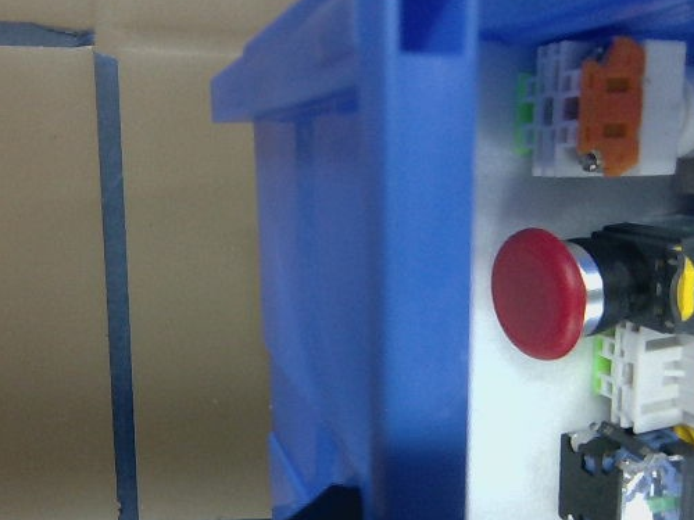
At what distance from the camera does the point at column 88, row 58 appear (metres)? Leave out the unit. 0.280
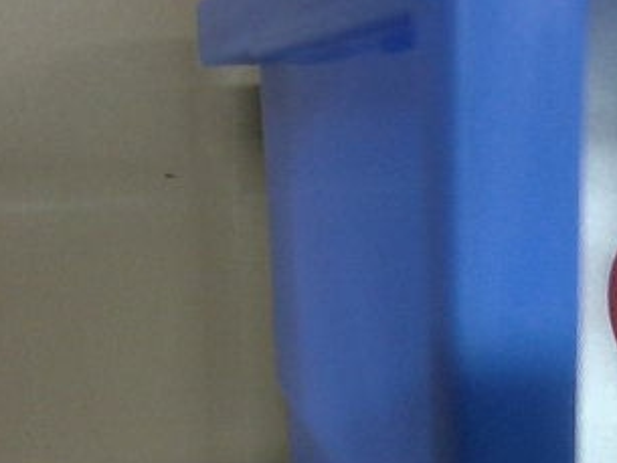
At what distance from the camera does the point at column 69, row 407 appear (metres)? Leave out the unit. 0.245
